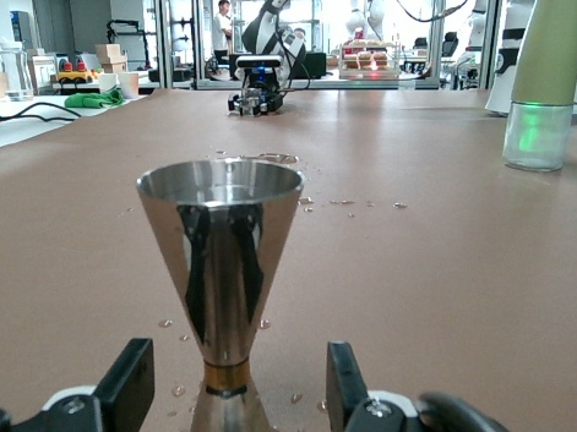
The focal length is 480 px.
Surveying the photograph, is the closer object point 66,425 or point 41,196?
point 66,425

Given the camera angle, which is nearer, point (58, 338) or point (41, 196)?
point (58, 338)

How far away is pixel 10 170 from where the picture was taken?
0.603 meters

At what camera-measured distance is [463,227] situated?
1.401ft

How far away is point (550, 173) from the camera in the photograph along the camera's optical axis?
0.605 m

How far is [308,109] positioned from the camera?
47.75 inches

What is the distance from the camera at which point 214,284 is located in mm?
124

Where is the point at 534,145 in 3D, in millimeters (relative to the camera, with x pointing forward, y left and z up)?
(614, -314, 91)

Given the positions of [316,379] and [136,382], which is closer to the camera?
[136,382]

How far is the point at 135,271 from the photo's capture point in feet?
1.109

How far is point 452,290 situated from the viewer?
319 millimetres

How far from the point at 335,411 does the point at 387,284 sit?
0.202 metres

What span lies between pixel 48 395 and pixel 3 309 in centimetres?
9.9

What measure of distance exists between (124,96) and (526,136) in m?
1.359

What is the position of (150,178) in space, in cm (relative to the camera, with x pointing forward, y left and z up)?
(13.8, 4.1, 1.1)

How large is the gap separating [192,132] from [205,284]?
0.806m

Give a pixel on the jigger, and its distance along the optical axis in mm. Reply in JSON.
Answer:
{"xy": [218, 255], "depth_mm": 119}

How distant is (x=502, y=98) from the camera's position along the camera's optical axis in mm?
1081
